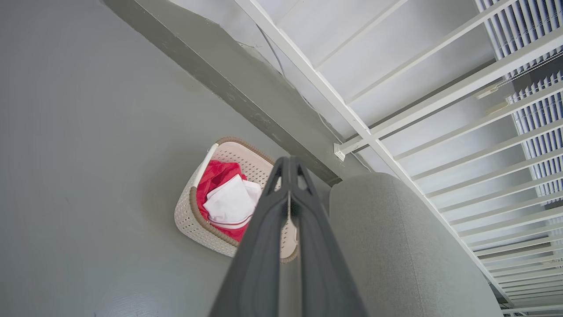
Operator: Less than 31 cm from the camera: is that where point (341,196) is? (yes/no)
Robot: no
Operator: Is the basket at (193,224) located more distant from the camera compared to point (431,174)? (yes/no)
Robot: no
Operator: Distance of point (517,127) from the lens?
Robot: 86.1 cm
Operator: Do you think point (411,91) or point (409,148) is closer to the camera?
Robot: point (411,91)
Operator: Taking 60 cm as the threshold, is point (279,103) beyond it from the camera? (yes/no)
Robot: yes
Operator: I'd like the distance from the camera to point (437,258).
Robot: 52.0 cm
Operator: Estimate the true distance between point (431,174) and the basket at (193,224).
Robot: 113.3 cm
